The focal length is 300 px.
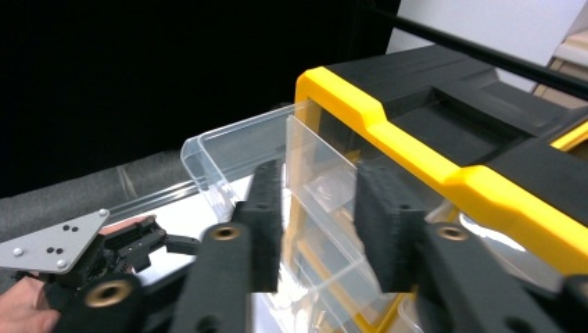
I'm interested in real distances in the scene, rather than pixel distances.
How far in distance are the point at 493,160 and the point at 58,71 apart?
1292 mm

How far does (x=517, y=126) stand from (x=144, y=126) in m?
1.410

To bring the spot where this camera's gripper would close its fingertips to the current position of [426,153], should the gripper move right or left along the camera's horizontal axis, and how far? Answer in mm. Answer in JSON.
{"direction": "right", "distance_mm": 61}

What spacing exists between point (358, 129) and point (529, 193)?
8.9 cm

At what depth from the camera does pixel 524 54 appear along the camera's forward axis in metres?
1.065

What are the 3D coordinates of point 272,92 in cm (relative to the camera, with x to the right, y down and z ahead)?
(-11.3, -39.3, 160.3)

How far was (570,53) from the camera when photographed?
97.0cm

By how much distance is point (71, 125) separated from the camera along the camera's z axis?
115.4cm

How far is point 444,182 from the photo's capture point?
0.473 feet

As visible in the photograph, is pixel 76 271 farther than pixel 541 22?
No

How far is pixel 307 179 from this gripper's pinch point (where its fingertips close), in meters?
0.117

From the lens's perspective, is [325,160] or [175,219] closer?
[325,160]

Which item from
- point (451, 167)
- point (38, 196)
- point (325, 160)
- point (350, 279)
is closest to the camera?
point (350, 279)

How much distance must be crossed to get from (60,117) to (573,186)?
1408 millimetres

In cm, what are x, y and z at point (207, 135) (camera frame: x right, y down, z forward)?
(-5.3, -1.9, 18.6)

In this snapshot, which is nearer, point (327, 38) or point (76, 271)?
point (76, 271)

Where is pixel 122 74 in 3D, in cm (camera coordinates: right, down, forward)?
(-64.7, -34.8, 113.3)

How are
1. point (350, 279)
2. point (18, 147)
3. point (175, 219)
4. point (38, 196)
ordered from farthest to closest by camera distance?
point (38, 196)
point (18, 147)
point (175, 219)
point (350, 279)

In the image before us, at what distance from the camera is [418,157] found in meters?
0.157

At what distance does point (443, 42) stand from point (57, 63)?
1.317m

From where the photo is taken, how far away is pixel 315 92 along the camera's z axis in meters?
0.208

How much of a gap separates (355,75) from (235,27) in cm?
119.6

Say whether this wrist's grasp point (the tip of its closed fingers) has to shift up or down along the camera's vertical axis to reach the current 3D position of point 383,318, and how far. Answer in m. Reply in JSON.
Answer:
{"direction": "down", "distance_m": 0.120}

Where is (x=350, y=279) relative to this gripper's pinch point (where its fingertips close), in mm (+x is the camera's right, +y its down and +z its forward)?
(14, 39, 8)

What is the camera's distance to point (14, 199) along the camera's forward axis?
127.6 centimetres

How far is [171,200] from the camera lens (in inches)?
53.05

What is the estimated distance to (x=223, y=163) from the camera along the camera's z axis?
0.668ft
